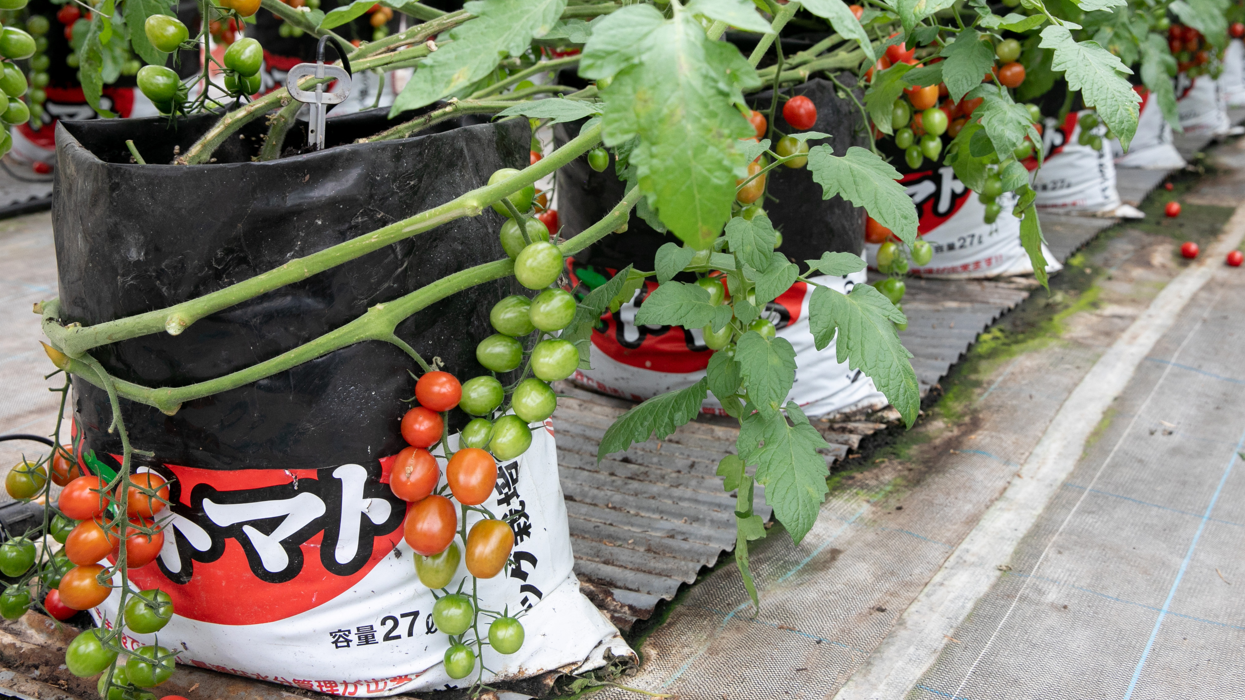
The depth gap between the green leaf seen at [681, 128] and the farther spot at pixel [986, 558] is 486 mm.
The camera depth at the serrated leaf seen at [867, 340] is 951 mm.
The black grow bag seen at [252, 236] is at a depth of 860 mm.
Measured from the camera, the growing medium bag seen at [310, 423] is 894 mm away.
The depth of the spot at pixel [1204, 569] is 1144 mm.
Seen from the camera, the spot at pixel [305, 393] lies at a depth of 889 mm.
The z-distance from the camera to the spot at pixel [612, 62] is 676 mm.
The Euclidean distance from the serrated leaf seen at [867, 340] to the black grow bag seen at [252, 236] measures 414 mm.
